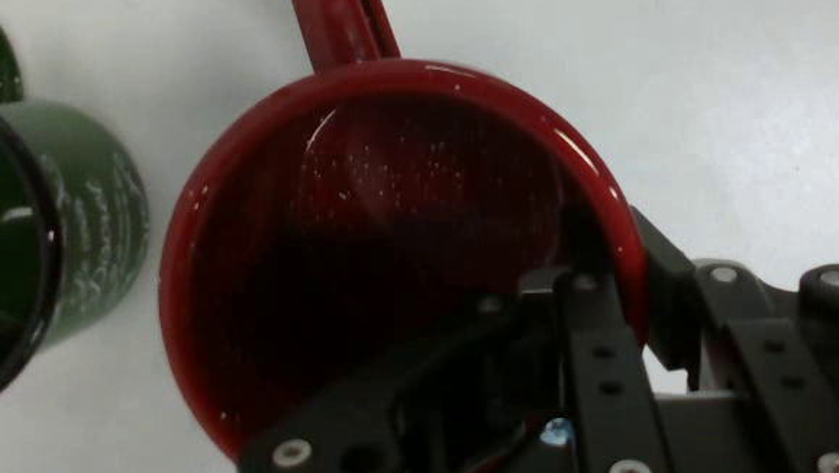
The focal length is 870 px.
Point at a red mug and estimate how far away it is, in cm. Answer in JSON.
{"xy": [391, 189], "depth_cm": 22.9}
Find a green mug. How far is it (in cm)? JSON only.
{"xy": [73, 193], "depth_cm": 24.0}
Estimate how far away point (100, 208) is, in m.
0.25
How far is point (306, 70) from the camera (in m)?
0.29
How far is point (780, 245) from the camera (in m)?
0.29
